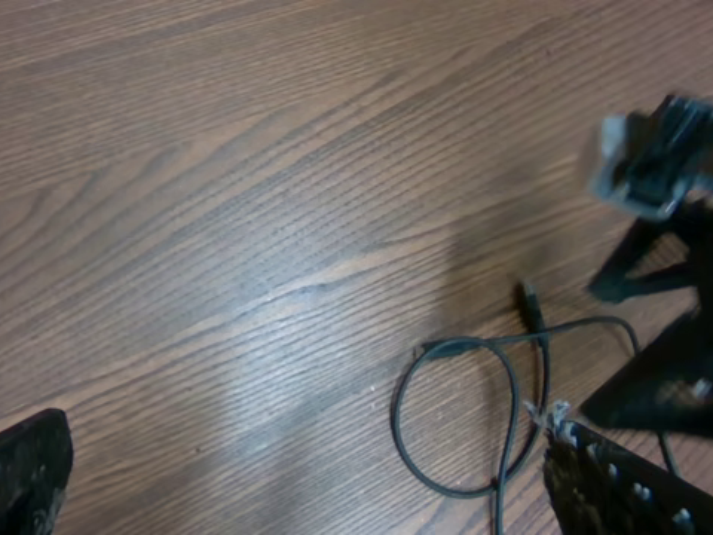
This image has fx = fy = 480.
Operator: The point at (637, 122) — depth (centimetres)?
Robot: 21.7 cm
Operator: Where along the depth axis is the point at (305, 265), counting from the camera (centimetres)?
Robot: 32.2 cm
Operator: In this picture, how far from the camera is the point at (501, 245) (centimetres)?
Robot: 36.7 cm
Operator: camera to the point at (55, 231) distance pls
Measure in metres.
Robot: 0.285 m
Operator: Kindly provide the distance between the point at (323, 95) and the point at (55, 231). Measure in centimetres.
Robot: 20.7 cm
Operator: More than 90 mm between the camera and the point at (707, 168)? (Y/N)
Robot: Y
